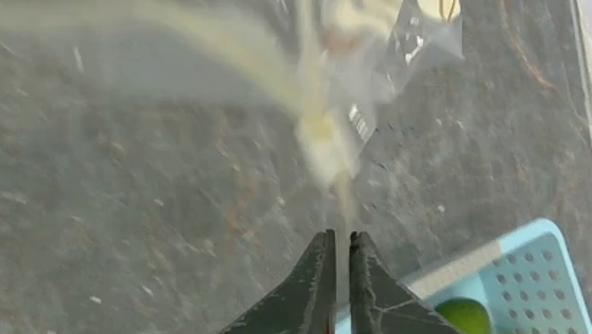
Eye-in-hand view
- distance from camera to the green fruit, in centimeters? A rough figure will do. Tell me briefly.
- The distance between the lens and the green fruit is 38 cm.
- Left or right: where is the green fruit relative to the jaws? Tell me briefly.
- Relative to my fingers, the green fruit is on my right.
